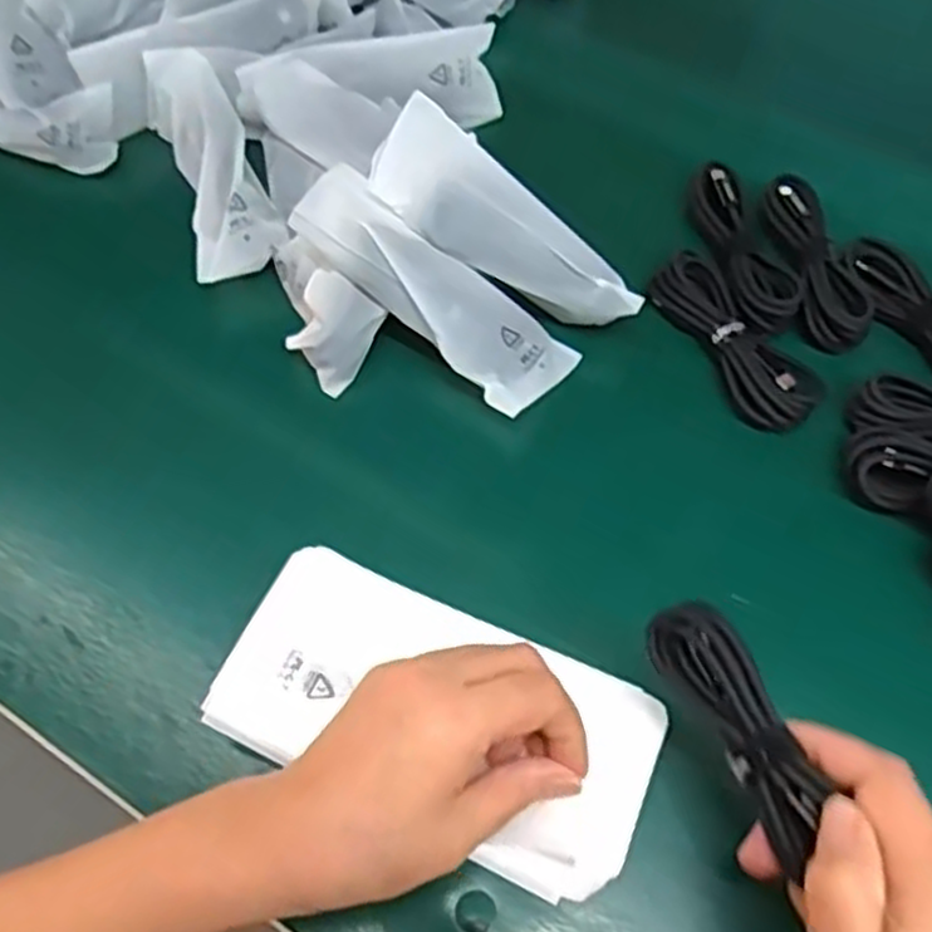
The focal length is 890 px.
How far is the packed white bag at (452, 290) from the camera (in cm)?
44.0
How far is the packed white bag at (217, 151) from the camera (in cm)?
48.7
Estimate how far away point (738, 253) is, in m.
0.470
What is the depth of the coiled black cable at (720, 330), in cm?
45.6
